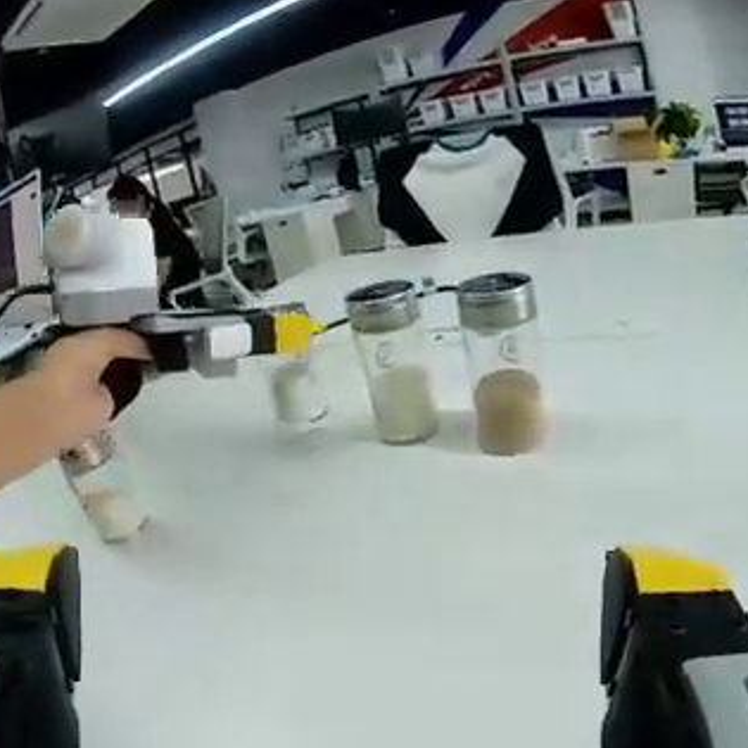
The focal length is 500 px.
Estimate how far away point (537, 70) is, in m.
4.185
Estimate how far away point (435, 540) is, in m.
0.281
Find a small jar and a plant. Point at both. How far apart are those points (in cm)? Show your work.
Small jar: pixel (381, 309), depth ≈ 36.0 cm
Plant: pixel (675, 124), depth ≈ 225.5 cm
Difference across the image ≈ 226.2 cm
Depth difference = 225.5 - 36.0 = 189.5 cm
Straight-line distance = √(difference across the image² + depth difference²) = √(226.2² + 189.5²) = 295.1 cm
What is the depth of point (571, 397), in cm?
39.0
